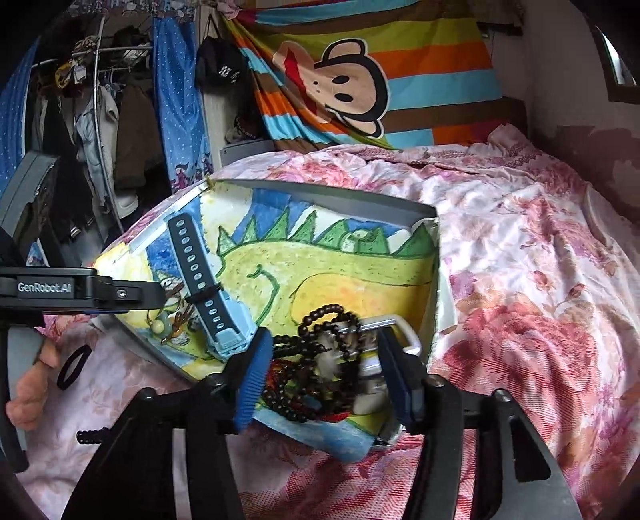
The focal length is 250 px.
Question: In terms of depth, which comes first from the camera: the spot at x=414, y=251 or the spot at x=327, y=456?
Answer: the spot at x=327, y=456

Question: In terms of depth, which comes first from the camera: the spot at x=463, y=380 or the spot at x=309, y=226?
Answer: the spot at x=463, y=380

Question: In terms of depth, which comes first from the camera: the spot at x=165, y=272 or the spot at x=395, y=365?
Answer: the spot at x=395, y=365

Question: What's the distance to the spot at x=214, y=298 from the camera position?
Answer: approx. 13.7 cm

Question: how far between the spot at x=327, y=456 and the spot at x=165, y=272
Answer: approx. 26.0 cm

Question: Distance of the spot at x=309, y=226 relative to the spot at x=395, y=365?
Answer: approx. 22.1 cm

